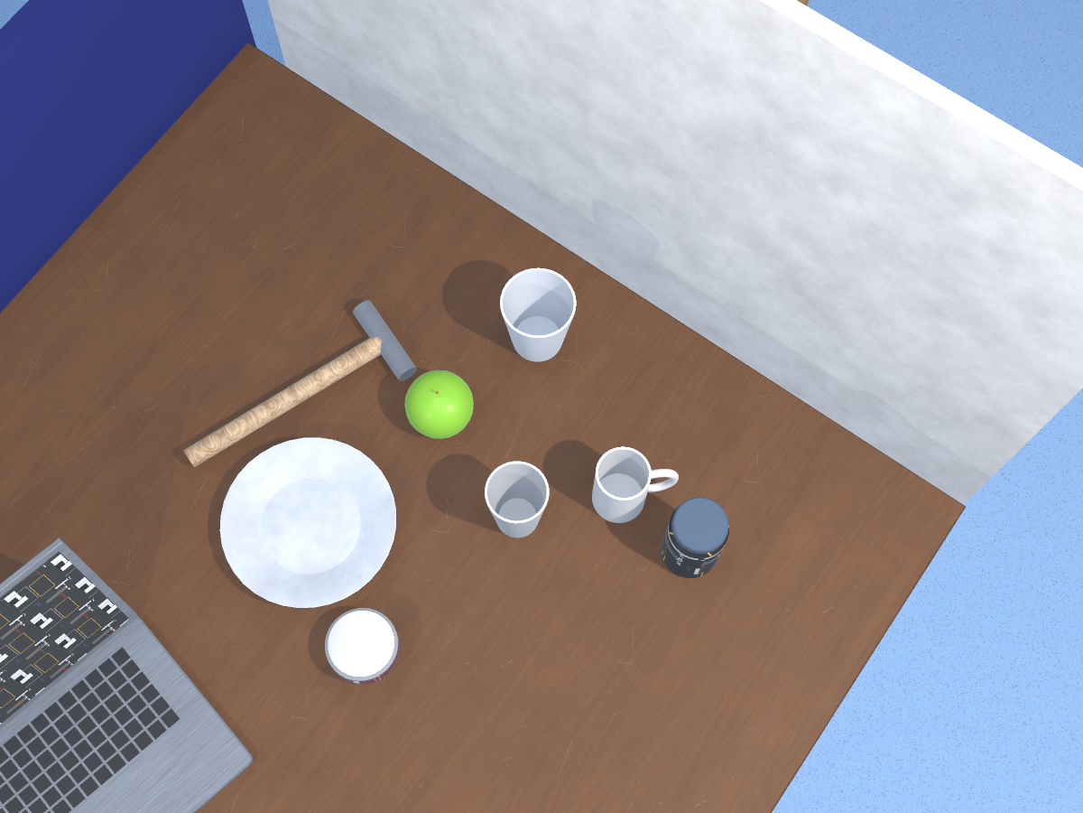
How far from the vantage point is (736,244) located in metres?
1.750

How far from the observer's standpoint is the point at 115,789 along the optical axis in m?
1.649

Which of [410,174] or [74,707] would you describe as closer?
[74,707]

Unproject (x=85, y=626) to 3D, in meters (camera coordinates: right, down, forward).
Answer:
(-0.520, 0.250, 1.658)

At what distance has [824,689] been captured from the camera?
1707 millimetres

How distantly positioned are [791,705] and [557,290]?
0.570 m

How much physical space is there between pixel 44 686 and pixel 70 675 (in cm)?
3.1

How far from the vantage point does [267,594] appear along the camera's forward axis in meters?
1.716

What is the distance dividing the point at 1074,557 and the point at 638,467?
110.6 centimetres

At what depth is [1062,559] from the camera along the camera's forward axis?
2.484 m

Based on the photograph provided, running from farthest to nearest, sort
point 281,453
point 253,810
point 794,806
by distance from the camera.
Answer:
point 794,806 → point 281,453 → point 253,810

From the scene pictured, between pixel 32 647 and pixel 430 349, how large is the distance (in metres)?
0.591

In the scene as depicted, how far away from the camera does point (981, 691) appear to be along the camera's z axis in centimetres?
240.7

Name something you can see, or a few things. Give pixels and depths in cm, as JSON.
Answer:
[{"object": "jar", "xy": [695, 537], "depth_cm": 163.6}, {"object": "cup", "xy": [516, 497], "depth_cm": 177.6}]

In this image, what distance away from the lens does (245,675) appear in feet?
5.597

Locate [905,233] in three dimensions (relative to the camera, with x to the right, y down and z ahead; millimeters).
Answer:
(376, -178, 1503)

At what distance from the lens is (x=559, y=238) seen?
6.772 ft

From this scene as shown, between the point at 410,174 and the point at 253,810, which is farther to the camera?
the point at 410,174
